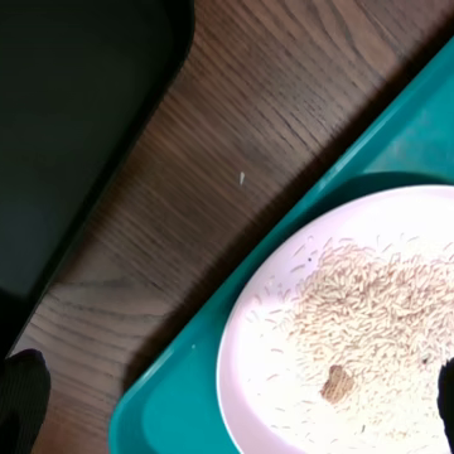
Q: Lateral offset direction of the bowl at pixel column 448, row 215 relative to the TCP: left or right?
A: For the bowl at pixel column 448, row 215, it's right.
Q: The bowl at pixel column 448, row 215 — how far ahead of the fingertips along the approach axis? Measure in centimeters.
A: 10.2cm forward.
